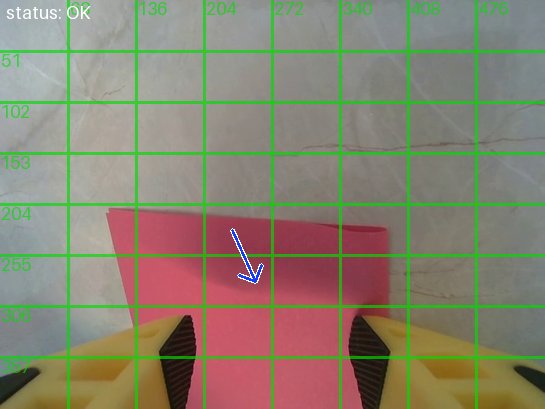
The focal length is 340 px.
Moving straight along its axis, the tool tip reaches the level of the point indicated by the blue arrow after 1.3 cm.
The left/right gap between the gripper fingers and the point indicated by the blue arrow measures 0.5 cm left.
